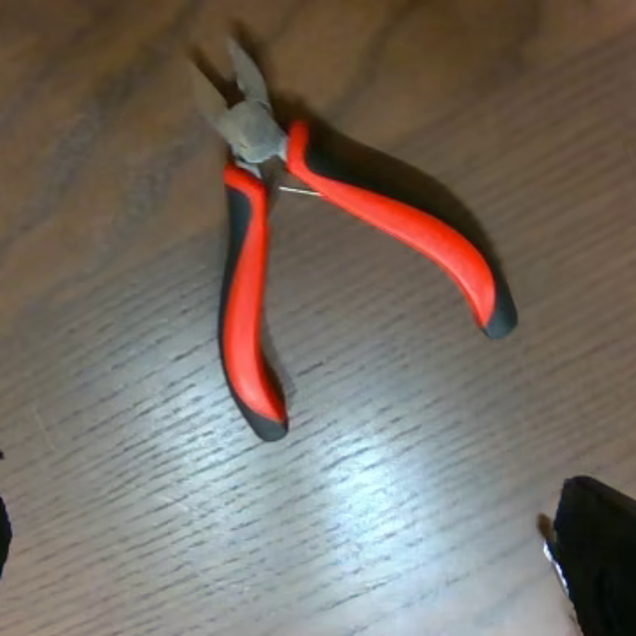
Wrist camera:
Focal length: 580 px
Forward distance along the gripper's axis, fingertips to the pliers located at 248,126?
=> about 7.5 cm
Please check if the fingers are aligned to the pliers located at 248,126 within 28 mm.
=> no
